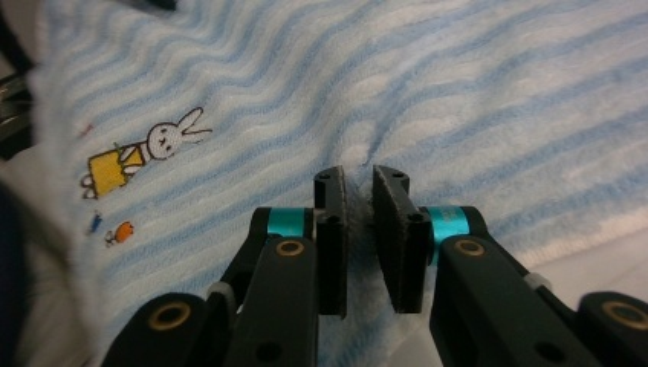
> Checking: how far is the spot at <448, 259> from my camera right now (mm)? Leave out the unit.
64
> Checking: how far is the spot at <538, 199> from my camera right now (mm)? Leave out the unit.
99
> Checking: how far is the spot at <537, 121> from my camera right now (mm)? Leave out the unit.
111
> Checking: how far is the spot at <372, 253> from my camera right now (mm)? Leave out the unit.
104
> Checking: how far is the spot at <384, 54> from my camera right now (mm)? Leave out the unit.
141
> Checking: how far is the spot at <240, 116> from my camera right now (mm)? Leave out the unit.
147
